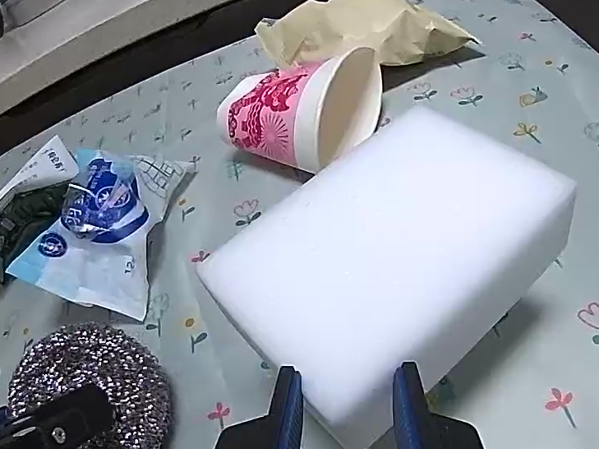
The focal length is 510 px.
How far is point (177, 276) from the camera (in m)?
0.266
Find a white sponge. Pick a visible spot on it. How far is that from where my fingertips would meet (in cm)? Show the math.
Where the fingertips would meet: at (353, 398), depth ≈ 12.9 cm
White sponge: at (388, 263), depth ≈ 13.6 cm
Ahead = object depth - fingertip depth = 13.6 - 12.9 = 0.7 cm
Right of the fingertips ≈ 0.9 cm
Down from the fingertips ≈ -3.5 cm
Straight-line distance = sqrt(ahead^2 + right^2 + down^2) = sqrt(0.7^2 + 0.9^2 + (-3.5)^2) = 3.7 cm
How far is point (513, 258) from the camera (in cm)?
13.3
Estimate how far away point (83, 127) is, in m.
0.461
